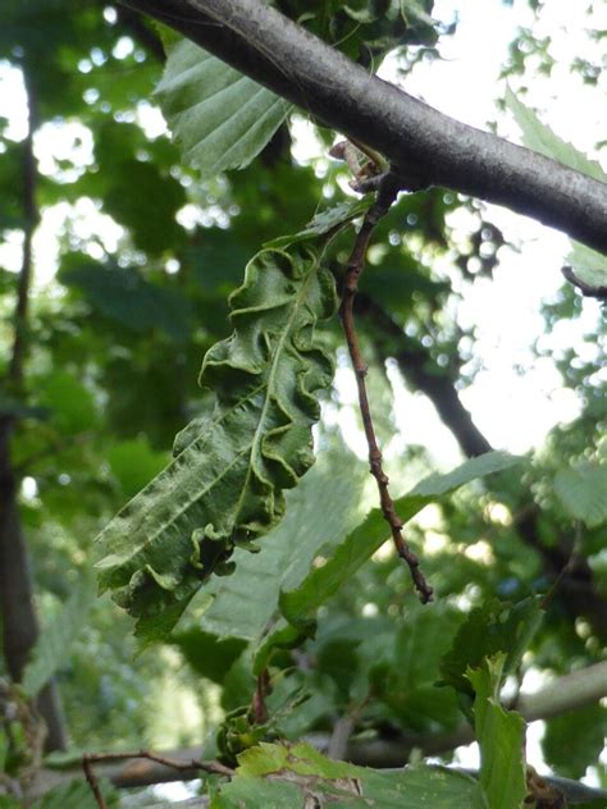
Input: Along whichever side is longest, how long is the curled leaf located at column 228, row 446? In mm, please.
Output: 87 mm
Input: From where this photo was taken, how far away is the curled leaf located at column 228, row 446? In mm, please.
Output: 351 mm
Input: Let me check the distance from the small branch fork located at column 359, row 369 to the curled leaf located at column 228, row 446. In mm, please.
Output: 32 mm
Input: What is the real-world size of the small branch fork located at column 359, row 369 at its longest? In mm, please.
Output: 91 mm
